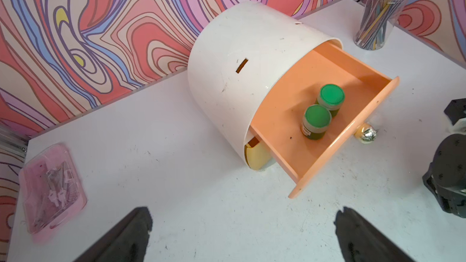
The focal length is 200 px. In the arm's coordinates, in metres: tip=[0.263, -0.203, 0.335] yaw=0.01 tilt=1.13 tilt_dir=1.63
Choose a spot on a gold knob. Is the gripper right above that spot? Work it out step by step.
Gold knob: at (367, 133)
Where the gripper would land: (262, 257)
Error right in the image: about 0.137 m
Error up in the image: about 0.101 m
Image right, in the arm's axes = (cos(yaw), sin(yaw)) = (cos(0.01), sin(0.01)) = (1.000, 0.010)
Image up, in the arm's axes = (-sin(yaw), cos(yaw)) = (-0.010, 1.000)
Move = error right * image right + error up * image up = 0.137 * (1.000, 0.010) + 0.101 * (-0.010, 1.000) = (0.136, 0.102) m
Target = tip + move = (0.263, -0.203) + (0.136, 0.102) = (0.399, -0.101) m
Distance to move = sqrt(0.136^2 + 0.102^2) = 0.170 m
Lined up (within 0.02 m)? 0.170 >= 0.02, so no
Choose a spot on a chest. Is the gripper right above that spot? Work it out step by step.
Chest: at (233, 54)
Where the gripper would land: (262, 257)
Error right in the image: about -0.019 m
Error up in the image: about 0.211 m
Image right, in the arm's axes = (cos(yaw), sin(yaw)) = (cos(0.01), sin(0.01)) = (1.000, 0.010)
Image up, in the arm's axes = (-sin(yaw), cos(yaw)) = (-0.010, 1.000)
Move = error right * image right + error up * image up = -0.019 * (1.000, 0.010) + 0.211 * (-0.010, 1.000) = (-0.021, 0.211) m
Target = tip + move = (0.263, -0.203) + (-0.021, 0.211) = (0.242, 0.008) m
Distance to move = sqrt((-0.021)^2 + 0.211^2) = 0.212 m
Lined up (within 0.02 m)? 0.212 >= 0.02, so no
